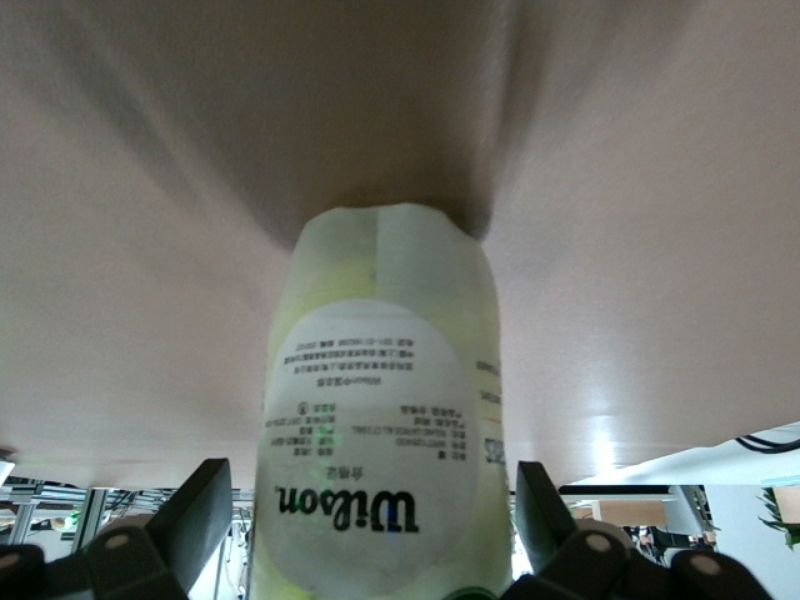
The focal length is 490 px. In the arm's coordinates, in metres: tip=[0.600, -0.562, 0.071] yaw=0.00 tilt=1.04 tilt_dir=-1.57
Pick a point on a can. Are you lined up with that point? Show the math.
Can: at (381, 425)
Where the gripper would land if it went straight down: (375, 277)
Error right in the picture ≈ 0.006 m
Error up in the picture ≈ 0.059 m (measured parallel to the ground, though from here the point appears below the landing spot)
Picture right, in the arm's axes = (cos(yaw), sin(yaw)) = (cos(0.00), sin(0.00)) = (1.000, 0.000)
Picture up, in the arm's axes = (-sin(yaw), cos(yaw)) = (0.000, 1.000)
Move = error right × picture right + error up × picture up = 0.006 × (1.000, 0.000) + 0.059 × (0.000, 1.000) = (0.006, 0.059) m
Goal = tip + move = (0.600, -0.562) + (0.006, 0.059) = (0.606, -0.503) m
Length of the move = √(0.006² + 0.059²) = 0.059 m
Lined up (within 0.02 m)? 0.059 ≥ 0.02, so no
